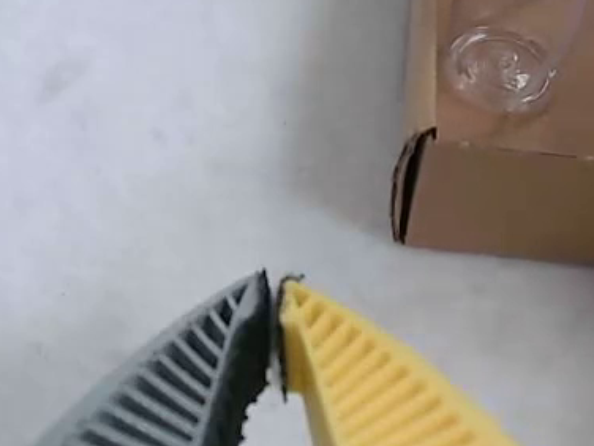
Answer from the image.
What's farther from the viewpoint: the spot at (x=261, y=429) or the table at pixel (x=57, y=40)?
I'd go with the table at pixel (x=57, y=40).
